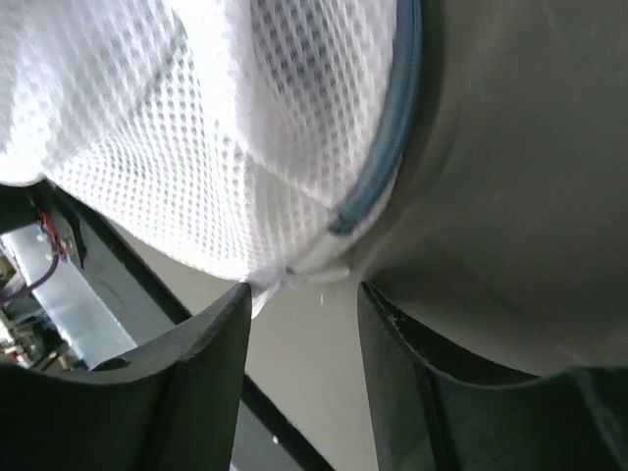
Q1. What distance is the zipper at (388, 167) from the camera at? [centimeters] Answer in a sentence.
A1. Looking through the camera, the zipper at (388, 167) is about 10.7 centimeters away.

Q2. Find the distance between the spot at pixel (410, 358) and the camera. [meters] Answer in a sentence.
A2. The range from the camera to the spot at pixel (410, 358) is 0.079 meters.

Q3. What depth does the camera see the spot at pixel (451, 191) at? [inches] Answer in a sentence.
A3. The spot at pixel (451, 191) lies at roughly 4.3 inches from the camera.

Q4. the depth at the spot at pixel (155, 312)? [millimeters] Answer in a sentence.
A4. Relative to the camera, the spot at pixel (155, 312) sits at a depth of 340 millimeters.

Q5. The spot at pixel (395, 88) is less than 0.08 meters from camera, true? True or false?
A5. False

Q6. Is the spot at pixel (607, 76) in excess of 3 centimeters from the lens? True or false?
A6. True

